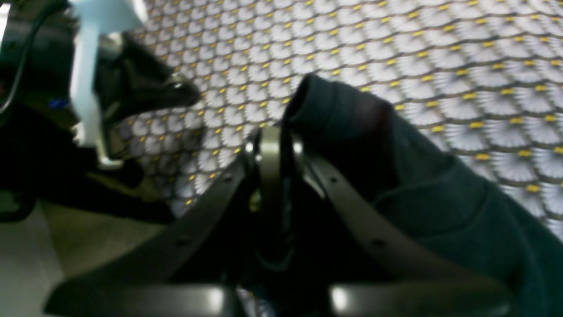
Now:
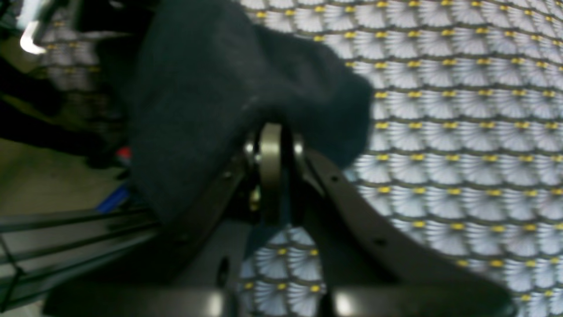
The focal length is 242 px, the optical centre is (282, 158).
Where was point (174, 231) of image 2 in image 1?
on the gripper
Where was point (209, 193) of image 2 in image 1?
on the gripper
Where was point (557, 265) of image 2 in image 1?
out of view
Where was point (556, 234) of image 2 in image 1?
out of view
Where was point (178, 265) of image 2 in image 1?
on the gripper
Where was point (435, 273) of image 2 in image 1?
on the gripper
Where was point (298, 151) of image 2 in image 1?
on the gripper
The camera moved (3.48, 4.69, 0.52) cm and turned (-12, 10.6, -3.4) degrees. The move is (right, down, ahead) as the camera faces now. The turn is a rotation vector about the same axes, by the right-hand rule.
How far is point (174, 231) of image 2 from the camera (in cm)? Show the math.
Same point in image 1: it moves with the camera, so can't triangulate
Depth by eye ≈ 6.1 cm
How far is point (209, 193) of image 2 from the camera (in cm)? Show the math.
Same point in image 1: it moves with the camera, so can't triangulate
Depth by eye ≈ 7.6 cm
